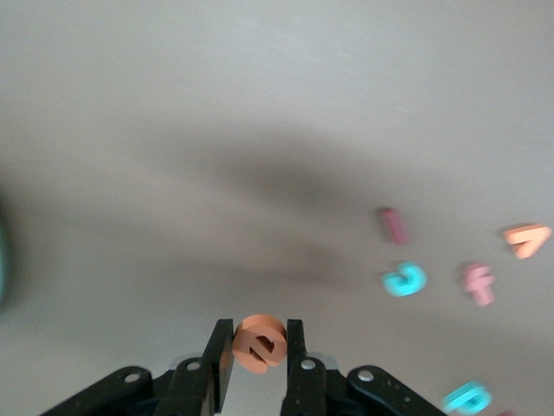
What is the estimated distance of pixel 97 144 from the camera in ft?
0.77

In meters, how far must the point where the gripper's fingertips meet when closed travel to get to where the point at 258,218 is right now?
0.10

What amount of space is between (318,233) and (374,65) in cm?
11.8

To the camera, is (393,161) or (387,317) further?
(387,317)

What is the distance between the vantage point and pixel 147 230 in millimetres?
254

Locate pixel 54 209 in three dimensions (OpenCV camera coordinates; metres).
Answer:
(-0.171, -0.002, 0.251)

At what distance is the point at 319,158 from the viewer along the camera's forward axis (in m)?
0.23

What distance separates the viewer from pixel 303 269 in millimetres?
257

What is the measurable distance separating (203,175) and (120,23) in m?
0.11

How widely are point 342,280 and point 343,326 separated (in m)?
0.04

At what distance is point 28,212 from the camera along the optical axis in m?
0.25

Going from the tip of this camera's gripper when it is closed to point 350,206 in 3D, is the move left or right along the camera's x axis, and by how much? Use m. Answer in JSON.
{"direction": "right", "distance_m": 0.061}

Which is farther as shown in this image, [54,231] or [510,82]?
[54,231]

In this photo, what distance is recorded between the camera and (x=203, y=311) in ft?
0.90

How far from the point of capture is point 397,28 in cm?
20.2

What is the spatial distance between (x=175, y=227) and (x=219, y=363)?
0.475ft

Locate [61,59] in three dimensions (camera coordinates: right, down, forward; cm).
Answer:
(-14.3, -10.0, 21.8)

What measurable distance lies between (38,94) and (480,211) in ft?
1.04

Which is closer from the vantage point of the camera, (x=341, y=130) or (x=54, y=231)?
(x=341, y=130)

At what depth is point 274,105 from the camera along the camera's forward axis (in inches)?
8.68

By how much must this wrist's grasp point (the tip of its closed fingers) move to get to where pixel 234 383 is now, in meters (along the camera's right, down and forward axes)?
(-0.030, 0.090, 0.132)

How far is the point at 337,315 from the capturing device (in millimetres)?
269

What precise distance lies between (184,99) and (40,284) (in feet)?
0.65

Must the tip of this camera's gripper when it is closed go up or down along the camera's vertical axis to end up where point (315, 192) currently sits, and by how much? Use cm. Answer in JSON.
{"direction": "up", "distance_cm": 7.6}

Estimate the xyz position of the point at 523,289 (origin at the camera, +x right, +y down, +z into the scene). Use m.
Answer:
(0.186, 0.060, 0.254)
